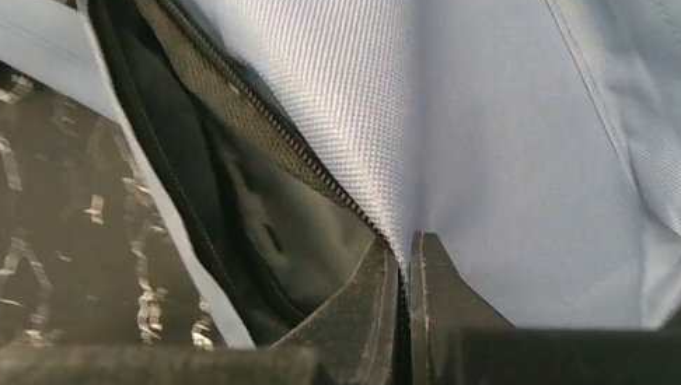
Relative to the open zipper located at (301, 157), pixel (569, 9) is further back by eight centimetres.
Relative to pixel (282, 126), pixel (627, 311) is further back by nine centimetres.
In the depth comparison of pixel (565, 74) and pixel (400, 74), the closer one is pixel (400, 74).
The distance of pixel (400, 74) from the open zipper located at (301, 157) is about three centimetres.
The estimated depth of pixel (596, 144) from the camera is twenty-four centimetres.
Seen from the camera, pixel (573, 256) lies at a depth of twenty-five centimetres.
The direct distance between pixel (569, 9) and pixel (596, 144) works out to six centimetres.
